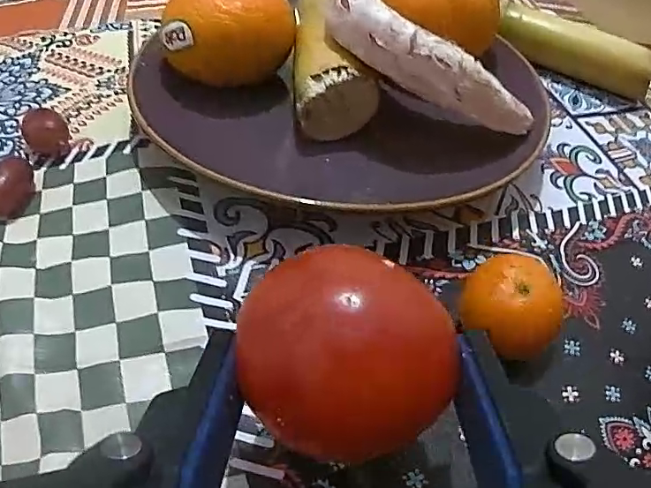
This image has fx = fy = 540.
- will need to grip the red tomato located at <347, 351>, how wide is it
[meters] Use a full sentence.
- The red tomato located at <347, 351> has a width of 0.043 m.
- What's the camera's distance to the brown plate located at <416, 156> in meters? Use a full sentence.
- From the viewpoint of this photo, the brown plate located at <416, 156> is 0.227 m away.
